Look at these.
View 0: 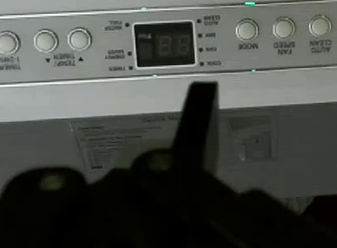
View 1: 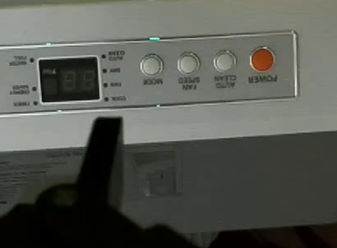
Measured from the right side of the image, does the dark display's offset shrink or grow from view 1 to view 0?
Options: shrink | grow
shrink
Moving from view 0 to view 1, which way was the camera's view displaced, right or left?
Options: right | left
right
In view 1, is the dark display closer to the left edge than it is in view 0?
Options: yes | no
yes
